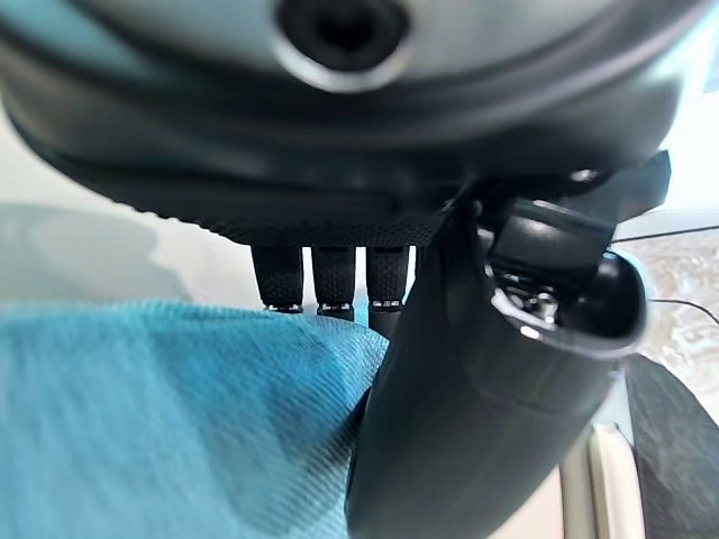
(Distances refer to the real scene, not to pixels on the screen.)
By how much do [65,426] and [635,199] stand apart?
11.5 centimetres

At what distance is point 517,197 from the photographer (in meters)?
0.060

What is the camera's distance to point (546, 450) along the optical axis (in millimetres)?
61

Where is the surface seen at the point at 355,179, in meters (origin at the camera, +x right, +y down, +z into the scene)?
(-0.003, -0.017, 0.057)

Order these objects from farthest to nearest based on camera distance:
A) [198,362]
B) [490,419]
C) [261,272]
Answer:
[261,272], [198,362], [490,419]

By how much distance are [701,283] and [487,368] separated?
2.847ft

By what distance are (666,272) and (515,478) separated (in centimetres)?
85.1

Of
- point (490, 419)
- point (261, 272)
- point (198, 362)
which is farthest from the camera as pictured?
point (261, 272)

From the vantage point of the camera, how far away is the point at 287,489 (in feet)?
0.261

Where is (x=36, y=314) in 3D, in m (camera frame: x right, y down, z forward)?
(-0.077, 0.007, 0.076)

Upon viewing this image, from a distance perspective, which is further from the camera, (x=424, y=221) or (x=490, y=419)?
(x=424, y=221)

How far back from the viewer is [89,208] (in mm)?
176

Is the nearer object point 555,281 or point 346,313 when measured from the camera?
point 555,281

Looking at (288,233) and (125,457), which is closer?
(125,457)

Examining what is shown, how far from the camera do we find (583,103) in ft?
0.150

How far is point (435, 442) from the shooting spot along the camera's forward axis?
0.214ft

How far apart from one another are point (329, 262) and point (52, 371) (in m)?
0.082

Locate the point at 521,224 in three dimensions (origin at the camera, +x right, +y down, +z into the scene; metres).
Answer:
(0.026, -0.011, 0.061)

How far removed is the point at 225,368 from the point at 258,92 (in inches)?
2.58

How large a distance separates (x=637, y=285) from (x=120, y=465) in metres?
0.101

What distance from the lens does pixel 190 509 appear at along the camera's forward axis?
6.7cm

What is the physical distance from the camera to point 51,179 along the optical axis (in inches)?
6.41

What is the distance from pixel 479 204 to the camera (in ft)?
0.215
